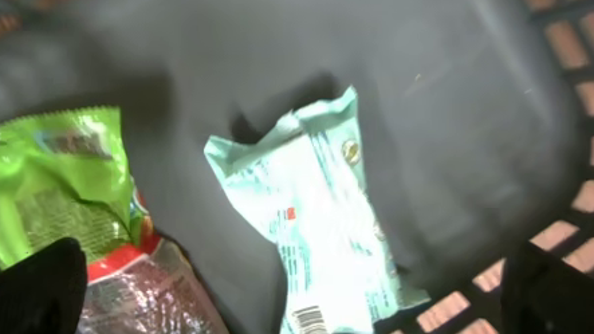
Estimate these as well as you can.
Asked which side of the green packet at pixel (32, 189) the teal packet at pixel (313, 221) is on, which answer would be the truth, left or right? Answer: Right
If the arm must approach the teal packet at pixel (313, 221) from the side without crossing over the green packet at pixel (32, 189) in the image, should it come from the left or right? Answer: Right
Left or right: which direction should I push the basket at pixel (447, 16) to widen its gap from the photo's centre line? Answer: Right
